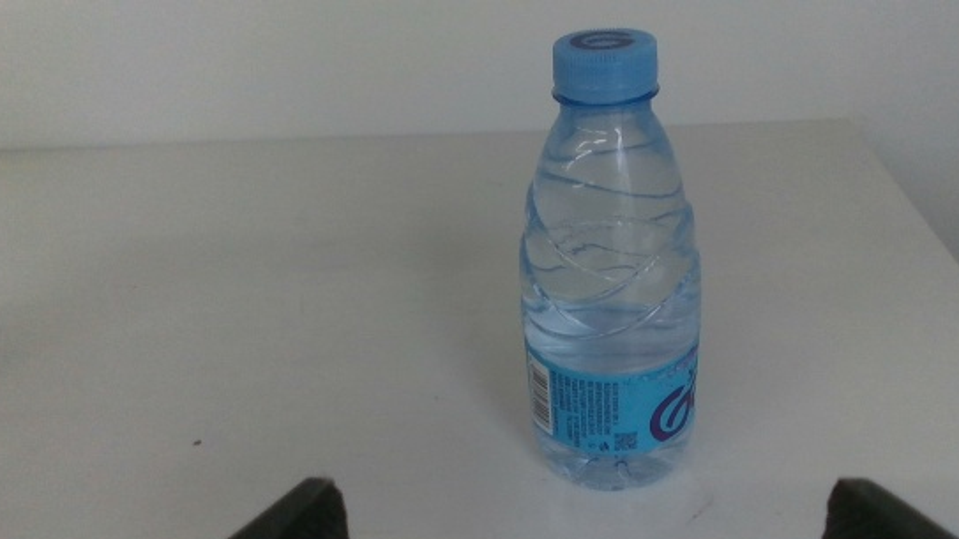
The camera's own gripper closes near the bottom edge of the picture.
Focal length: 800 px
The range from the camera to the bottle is 9.9 in.
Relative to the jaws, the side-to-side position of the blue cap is 0.4 in right.
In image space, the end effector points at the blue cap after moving up.
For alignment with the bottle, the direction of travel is right.
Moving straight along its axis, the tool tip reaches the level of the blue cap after 5.3 in.
